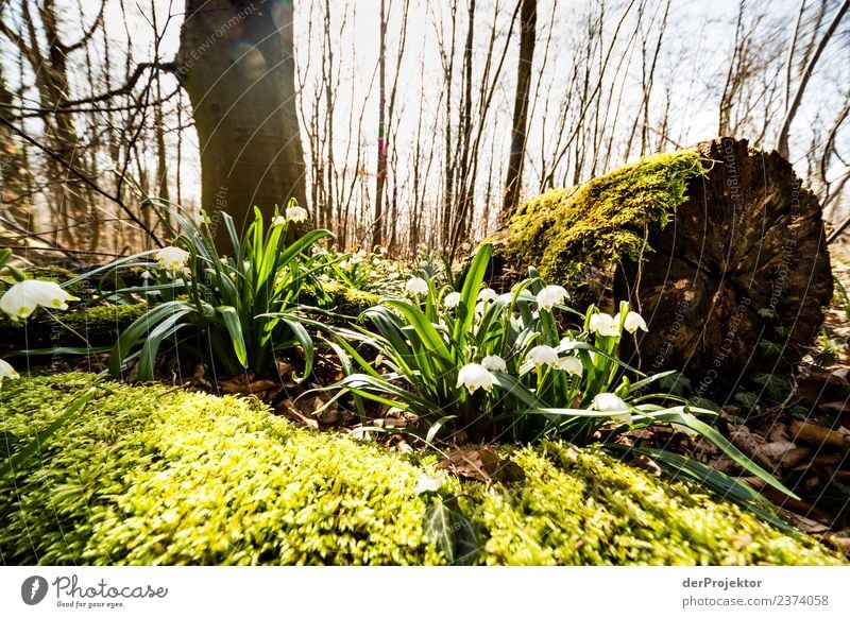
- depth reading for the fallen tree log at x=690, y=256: 0.66 m.
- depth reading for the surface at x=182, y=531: 0.29 m.
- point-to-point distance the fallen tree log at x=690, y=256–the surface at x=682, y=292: 0.07 m.
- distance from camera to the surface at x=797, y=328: 0.69 m.
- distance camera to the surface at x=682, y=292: 0.65 m.
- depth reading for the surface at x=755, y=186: 0.66 m.
